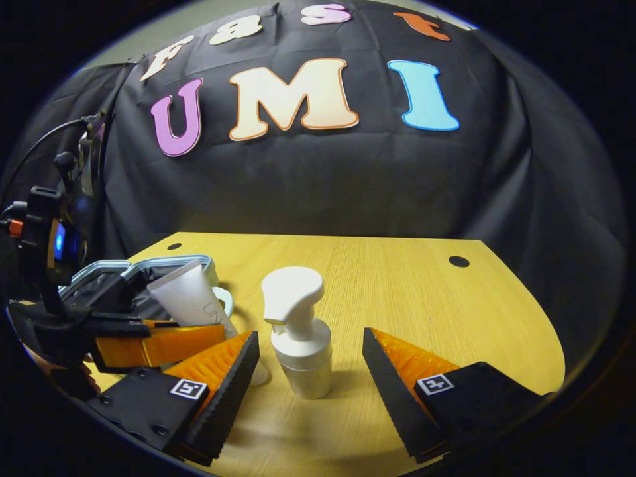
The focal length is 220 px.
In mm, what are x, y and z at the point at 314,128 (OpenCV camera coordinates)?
(-7, -337, 503)

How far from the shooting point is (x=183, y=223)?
69.8cm

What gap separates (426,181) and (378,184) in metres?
0.138

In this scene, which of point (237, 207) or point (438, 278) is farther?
point (237, 207)

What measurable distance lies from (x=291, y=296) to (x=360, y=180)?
50.0 cm

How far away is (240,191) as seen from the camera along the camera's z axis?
0.612 m

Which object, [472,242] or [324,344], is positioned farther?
[472,242]

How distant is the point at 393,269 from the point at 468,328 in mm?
219

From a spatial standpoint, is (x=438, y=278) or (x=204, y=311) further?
(x=438, y=278)

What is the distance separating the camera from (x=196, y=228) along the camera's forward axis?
70.0 cm

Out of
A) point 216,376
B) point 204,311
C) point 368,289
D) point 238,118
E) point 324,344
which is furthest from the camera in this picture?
point 238,118

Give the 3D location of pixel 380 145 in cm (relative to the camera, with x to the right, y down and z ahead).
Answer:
(16.5, -27.7, 48.9)

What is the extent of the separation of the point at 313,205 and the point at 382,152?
25.6 centimetres

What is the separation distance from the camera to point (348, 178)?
54.3 centimetres

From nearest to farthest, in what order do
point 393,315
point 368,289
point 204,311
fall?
1. point 204,311
2. point 393,315
3. point 368,289

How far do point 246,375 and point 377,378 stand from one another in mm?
81

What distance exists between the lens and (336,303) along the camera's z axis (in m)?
0.344

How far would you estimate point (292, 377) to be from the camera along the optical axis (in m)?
0.139

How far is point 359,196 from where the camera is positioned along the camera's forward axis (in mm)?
558

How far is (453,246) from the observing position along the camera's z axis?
0.505m

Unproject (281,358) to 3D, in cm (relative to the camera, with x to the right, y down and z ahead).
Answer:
(-2.5, 9.6, 12.6)

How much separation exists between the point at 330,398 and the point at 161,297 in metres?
0.211

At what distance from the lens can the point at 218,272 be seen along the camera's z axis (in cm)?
45.9
